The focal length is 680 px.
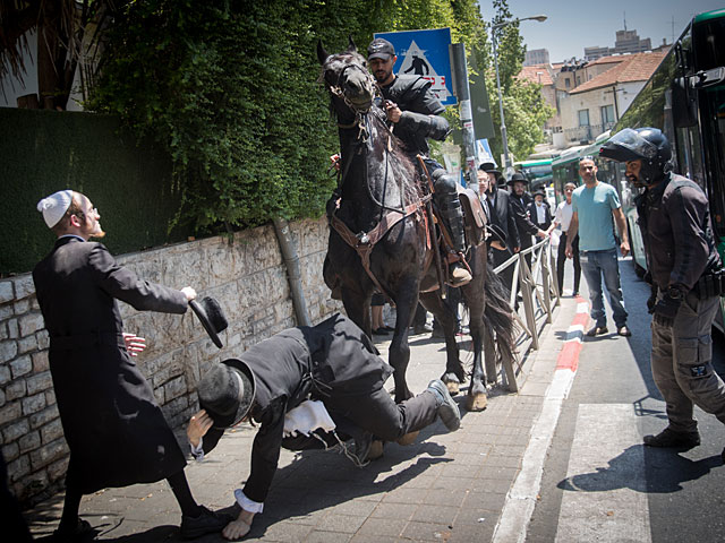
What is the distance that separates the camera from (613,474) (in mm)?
4785

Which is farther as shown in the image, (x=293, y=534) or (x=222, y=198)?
(x=222, y=198)

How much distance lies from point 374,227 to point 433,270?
3.37ft

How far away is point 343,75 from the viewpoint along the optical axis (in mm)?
4570

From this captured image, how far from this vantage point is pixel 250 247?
7938 mm

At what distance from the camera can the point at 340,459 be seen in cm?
521

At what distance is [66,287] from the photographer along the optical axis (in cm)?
375

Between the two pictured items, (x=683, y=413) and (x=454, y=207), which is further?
(x=454, y=207)

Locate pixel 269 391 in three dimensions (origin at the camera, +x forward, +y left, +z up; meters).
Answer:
(3.73, 0.51, -0.66)

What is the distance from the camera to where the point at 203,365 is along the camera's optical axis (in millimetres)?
6777

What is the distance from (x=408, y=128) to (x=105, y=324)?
2.84 m

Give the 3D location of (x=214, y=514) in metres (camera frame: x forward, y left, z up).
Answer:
(4.09, 0.88, -1.45)

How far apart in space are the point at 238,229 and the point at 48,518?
4179 mm

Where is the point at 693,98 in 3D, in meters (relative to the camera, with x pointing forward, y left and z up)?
(7.30, -3.54, 1.84)

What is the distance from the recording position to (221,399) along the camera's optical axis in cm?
347

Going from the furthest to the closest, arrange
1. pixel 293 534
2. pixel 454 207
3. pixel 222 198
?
pixel 222 198 → pixel 454 207 → pixel 293 534

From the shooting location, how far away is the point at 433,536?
3.83 m

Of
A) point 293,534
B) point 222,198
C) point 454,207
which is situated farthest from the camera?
point 222,198

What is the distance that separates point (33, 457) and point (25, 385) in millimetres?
514

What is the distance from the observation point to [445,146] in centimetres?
2403

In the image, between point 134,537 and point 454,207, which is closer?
point 134,537

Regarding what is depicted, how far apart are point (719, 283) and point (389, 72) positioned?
303cm

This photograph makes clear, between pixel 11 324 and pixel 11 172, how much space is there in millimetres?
1238
